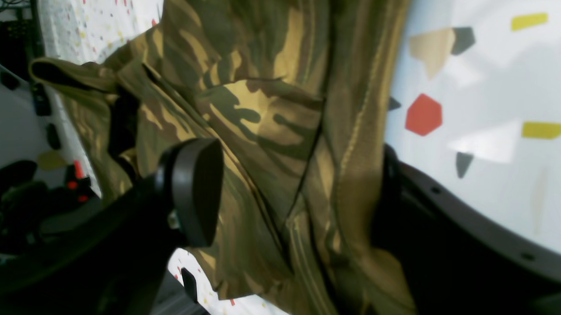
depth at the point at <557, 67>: 6.2 cm
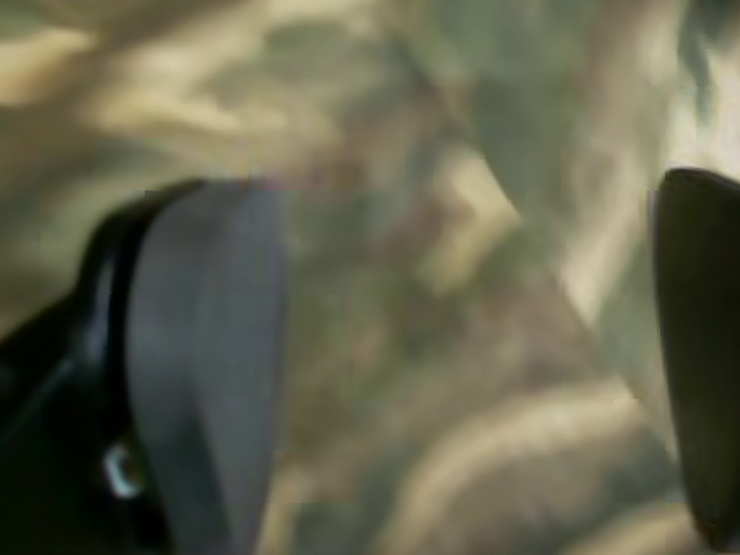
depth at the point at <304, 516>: 17.8 cm
